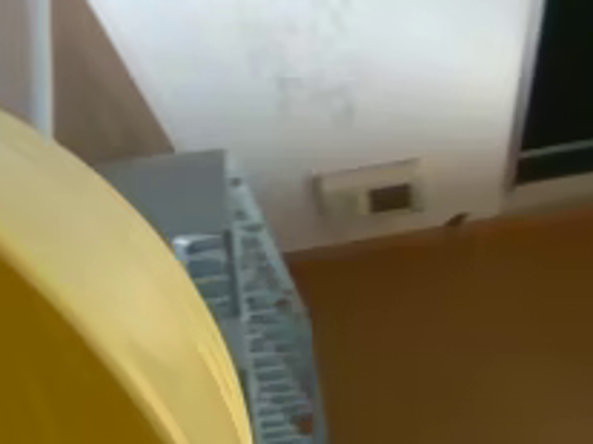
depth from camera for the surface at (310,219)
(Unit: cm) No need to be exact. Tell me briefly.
Along the camera's viewing axis, the surface at (310,219) is 122 centimetres out.
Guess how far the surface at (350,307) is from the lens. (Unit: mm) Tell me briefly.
The camera sees the surface at (350,307) at a depth of 1243 millimetres.
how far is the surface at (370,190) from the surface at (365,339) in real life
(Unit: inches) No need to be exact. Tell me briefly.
The distance separating the surface at (365,339) and the surface at (370,190) is roughly 8 inches.
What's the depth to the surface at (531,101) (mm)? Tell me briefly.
From the viewpoint of this photo, the surface at (531,101) is 1041 millimetres away.
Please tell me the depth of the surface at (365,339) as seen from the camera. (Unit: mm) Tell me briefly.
Looking through the camera, the surface at (365,339) is about 1217 millimetres away.
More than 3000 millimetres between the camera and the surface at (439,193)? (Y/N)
N.
